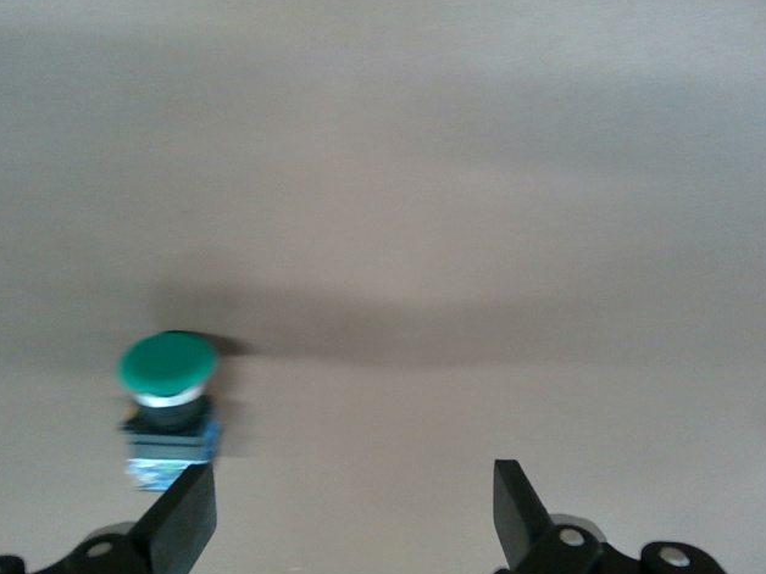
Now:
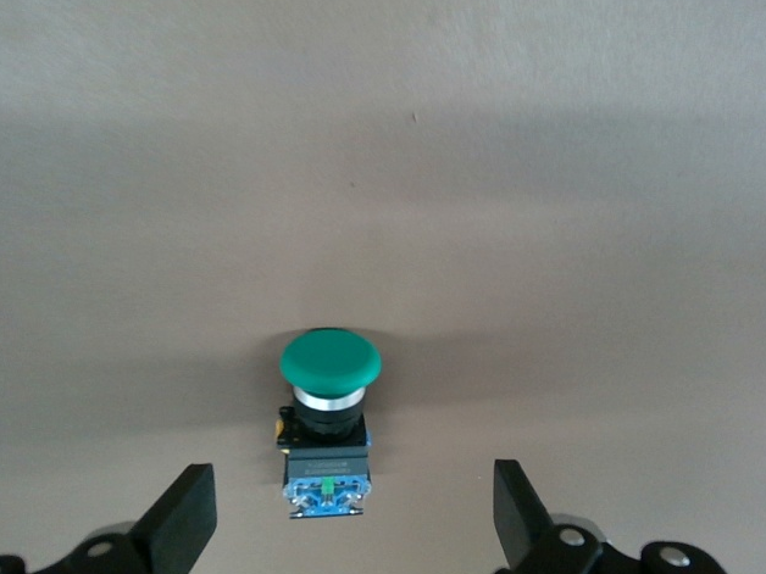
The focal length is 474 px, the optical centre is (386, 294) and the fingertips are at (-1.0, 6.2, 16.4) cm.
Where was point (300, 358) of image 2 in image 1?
[140, 362]
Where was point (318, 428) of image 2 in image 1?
[157, 419]
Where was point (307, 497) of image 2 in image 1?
[152, 475]
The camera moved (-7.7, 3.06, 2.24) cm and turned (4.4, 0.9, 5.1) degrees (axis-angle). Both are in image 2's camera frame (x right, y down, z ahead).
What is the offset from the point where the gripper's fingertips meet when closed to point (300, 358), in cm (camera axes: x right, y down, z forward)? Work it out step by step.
Match in image 1: (140, 362)
Lens distortion: small
With the camera's turn undone = (140, 362) rotated by (-4.4, -0.9, -5.1) degrees = (135, 423)
Parallax in x = 135 - 300 = -165 px
Pixels from centre = 135 - 386 = -251 px
Depth = (focal length * move right - pixels from centre * move ahead) / parallax = (474 * (-7.7) - (-251) * 2.24) / (-165) = (-3649.8 - (-562.24)) / (-165) = -3087.56 / (-165) = 18.7 cm
Right of the camera = (x - centre x) * depth / focal length = (300 - 386) * 18.7 / 474 = -3.4 cm
Down from the camera = (y - centre y) * depth / focal length = (358 - 294) * 18.7 / 474 = 2.5 cm
From the fingertips = (right, down, depth) - fingertips = (-3.4, 2.5, 18.7) - (-1.0, 6.2, 16.4) = (-2.4, -3.7, 2.3) cm
If I closed now, would that point be between the fingertips? no
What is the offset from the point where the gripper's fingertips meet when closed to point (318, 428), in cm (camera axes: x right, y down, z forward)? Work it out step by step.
Match in image 1: (157, 419)
Lens distortion: small
With the camera's turn undone = (157, 419) rotated by (-4.4, -0.9, -5.1) degrees = (156, 481)
Parallax in x = 156 - 318 = -162 px
Pixels from centre = 156 - 386 = -230 px
Depth = (focal length * move right - pixels from centre * move ahead) / parallax = (474 * (-7.7) - (-230) * 2.24) / (-162) = (-3649.8 - (-515.2)) / (-162) = -3134.6 / (-162) = 19.3 cm
Right of the camera = (x - centre x) * depth / focal length = (318 - 386) * 19.3 / 474 = -2.8 cm
Down from the camera = (y - centre y) * depth / focal length = (428 - 294) * 19.3 / 474 = 5.5 cm
From the fingertips = (right, down, depth) - fingertips = (-2.8, 5.5, 19.3) - (-1.0, 6.2, 16.4) = (-1.8, -0.7, 2.9) cm
If I closed now, would that point be between the fingertips? no
